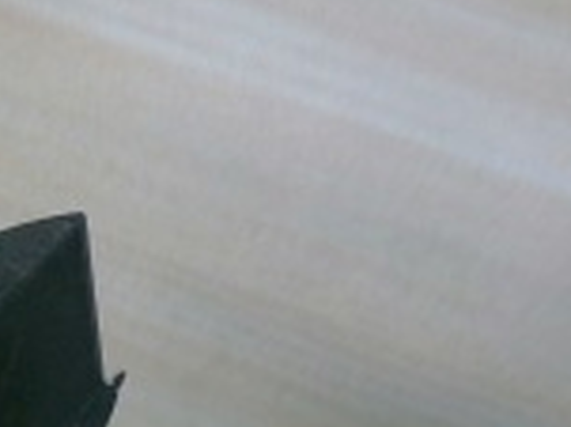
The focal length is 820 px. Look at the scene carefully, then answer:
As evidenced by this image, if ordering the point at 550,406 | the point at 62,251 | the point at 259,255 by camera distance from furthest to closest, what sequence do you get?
the point at 259,255 → the point at 550,406 → the point at 62,251

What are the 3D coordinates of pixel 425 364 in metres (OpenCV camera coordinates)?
(0.025, 0.026, 0.141)

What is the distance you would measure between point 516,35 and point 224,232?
73 mm

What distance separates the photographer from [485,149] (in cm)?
15.8

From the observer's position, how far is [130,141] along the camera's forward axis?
0.17 metres

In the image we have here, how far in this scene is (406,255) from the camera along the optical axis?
151 mm

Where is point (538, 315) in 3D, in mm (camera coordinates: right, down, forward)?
(45, 18, 142)

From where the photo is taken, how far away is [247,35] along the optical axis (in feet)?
0.59

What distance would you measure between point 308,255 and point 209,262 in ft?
0.06

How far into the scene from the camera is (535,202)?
0.15m

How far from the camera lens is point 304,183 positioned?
0.527 feet

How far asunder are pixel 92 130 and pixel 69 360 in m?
0.10

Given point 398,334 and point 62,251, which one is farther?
point 398,334

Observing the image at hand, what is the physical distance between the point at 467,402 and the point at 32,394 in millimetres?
82

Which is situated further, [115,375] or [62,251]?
[115,375]

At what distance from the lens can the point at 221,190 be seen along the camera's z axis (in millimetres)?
163

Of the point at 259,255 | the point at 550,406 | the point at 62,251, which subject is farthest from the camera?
the point at 259,255

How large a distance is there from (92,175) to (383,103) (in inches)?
2.33

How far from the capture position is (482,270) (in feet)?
0.48

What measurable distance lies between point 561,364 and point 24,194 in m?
0.11

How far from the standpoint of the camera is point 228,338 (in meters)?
0.15

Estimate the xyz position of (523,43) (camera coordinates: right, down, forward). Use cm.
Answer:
(5.0, -3.6, 16.8)

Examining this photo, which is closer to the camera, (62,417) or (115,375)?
(62,417)
